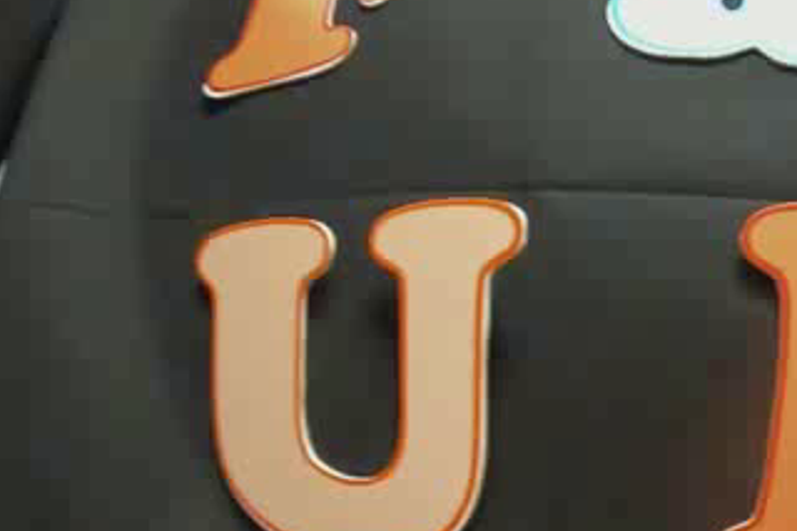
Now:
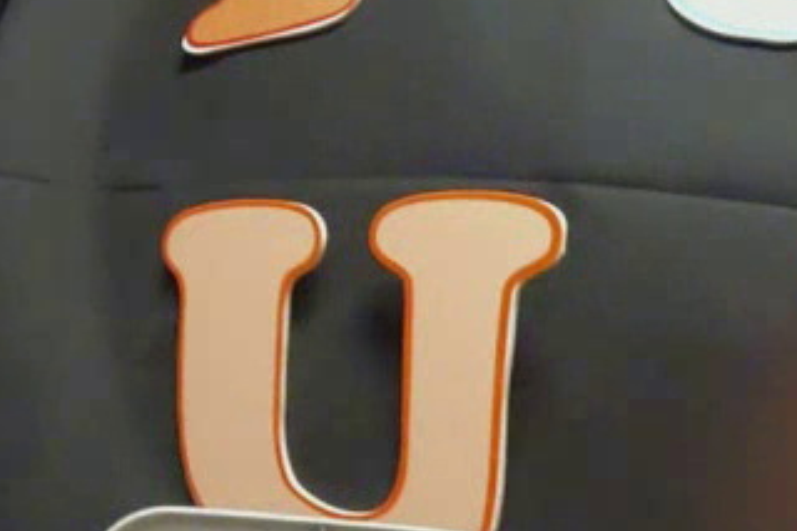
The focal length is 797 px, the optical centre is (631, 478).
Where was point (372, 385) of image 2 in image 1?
[375, 369]
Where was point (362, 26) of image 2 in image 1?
[355, 66]
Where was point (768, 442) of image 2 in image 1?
[711, 397]
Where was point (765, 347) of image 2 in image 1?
[710, 317]
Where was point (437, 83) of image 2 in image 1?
[421, 114]
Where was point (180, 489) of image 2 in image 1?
[214, 470]
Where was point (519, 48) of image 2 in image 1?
[489, 80]
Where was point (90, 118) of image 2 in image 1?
[126, 156]
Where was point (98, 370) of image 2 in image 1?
[141, 370]
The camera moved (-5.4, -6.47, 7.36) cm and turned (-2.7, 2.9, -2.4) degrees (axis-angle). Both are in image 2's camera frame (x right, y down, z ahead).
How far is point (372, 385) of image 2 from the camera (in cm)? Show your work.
In image 1: (375, 369)
Lens distortion: too large to triangulate
Depth: about 52.4 cm
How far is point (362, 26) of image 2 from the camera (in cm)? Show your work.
In image 1: (355, 66)
Lens distortion: too large to triangulate
Depth: about 51.9 cm
